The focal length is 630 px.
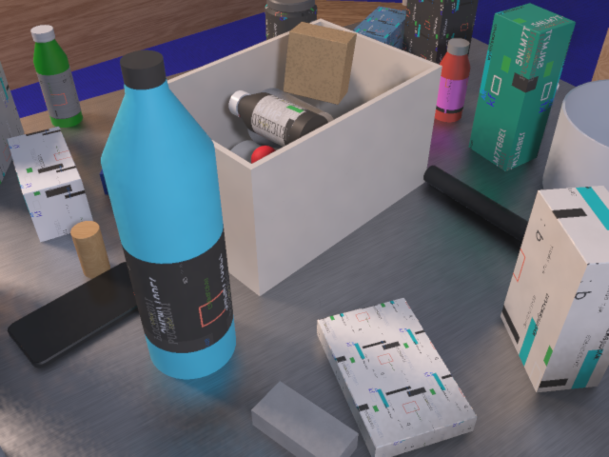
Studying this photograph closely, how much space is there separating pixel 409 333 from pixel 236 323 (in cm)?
18.1

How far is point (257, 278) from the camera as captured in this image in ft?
2.23

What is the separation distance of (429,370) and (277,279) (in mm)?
202

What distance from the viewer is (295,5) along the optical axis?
947mm

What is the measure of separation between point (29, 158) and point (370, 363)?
1.589ft

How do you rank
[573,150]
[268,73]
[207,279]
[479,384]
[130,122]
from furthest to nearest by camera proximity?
1. [268,73]
2. [573,150]
3. [479,384]
4. [207,279]
5. [130,122]

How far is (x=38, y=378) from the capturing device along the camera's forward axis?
612mm

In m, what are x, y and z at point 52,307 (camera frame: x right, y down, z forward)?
(-0.269, 0.084, 0.672)

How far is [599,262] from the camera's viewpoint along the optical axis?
49.1 centimetres

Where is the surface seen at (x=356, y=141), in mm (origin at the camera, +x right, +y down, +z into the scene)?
(57, -95, 689)

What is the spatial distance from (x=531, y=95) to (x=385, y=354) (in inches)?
16.23

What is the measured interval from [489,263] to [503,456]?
0.811ft

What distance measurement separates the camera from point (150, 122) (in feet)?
1.48

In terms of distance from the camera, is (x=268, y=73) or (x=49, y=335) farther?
(x=268, y=73)

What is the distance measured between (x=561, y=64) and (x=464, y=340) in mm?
395

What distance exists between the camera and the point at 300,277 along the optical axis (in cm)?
71.7

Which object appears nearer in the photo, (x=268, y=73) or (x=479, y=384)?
(x=479, y=384)

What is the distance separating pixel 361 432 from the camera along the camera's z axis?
1.854ft

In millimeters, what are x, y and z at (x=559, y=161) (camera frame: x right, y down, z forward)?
(319, -84, 786)

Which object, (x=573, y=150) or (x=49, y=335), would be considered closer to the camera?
(x=49, y=335)

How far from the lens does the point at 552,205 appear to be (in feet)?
1.79

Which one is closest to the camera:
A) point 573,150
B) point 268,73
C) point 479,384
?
point 479,384

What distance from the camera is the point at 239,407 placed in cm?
58.7
